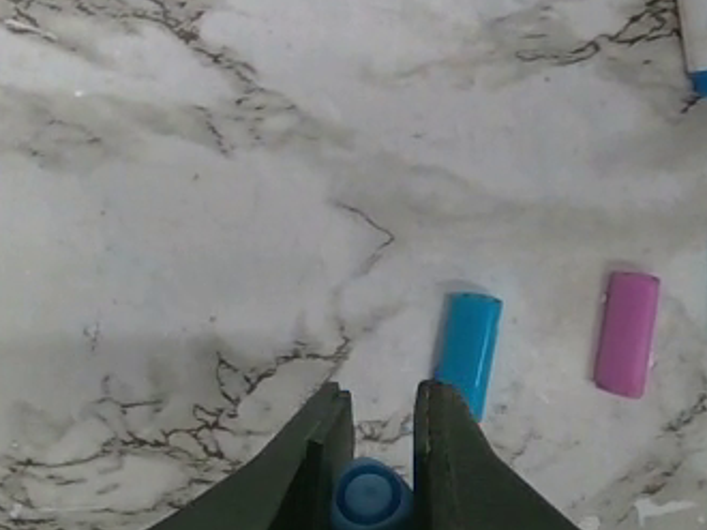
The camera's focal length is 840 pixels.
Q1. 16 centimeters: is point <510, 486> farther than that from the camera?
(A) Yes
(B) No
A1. B

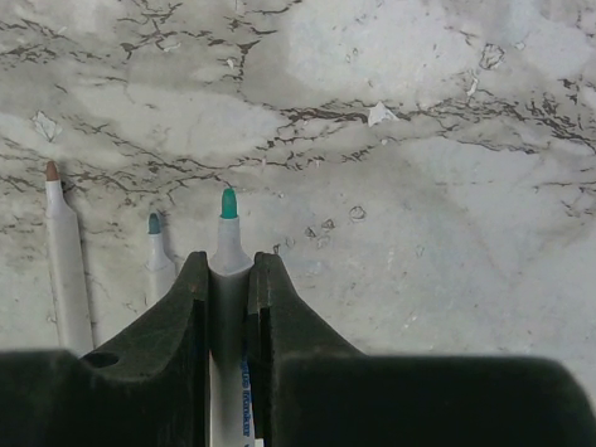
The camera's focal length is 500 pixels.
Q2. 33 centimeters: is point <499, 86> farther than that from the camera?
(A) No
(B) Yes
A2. A

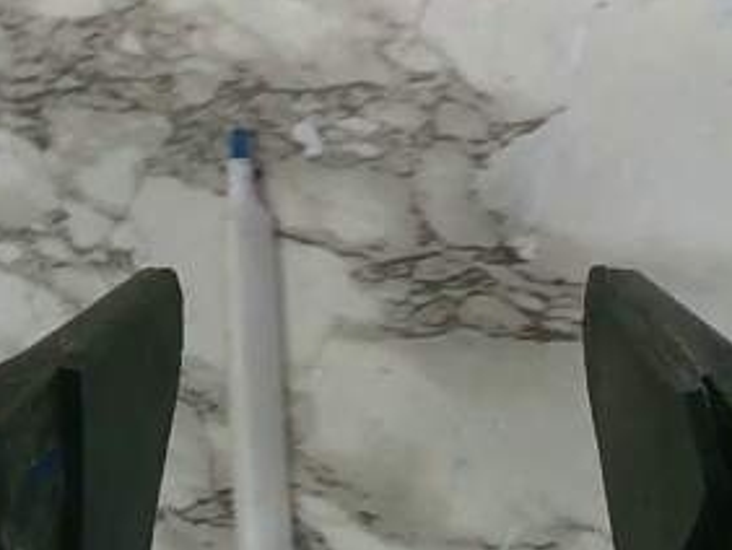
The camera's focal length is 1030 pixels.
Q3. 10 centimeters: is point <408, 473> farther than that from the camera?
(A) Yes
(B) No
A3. A

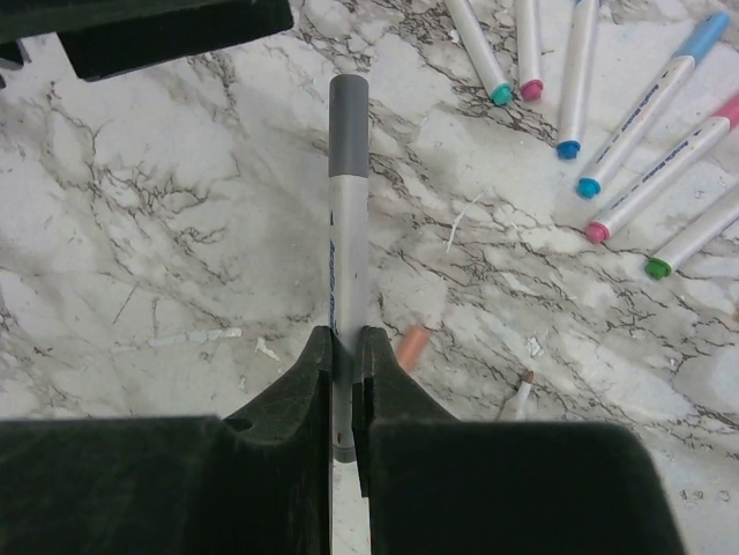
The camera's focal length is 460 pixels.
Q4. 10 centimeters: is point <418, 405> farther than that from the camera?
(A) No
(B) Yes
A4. A

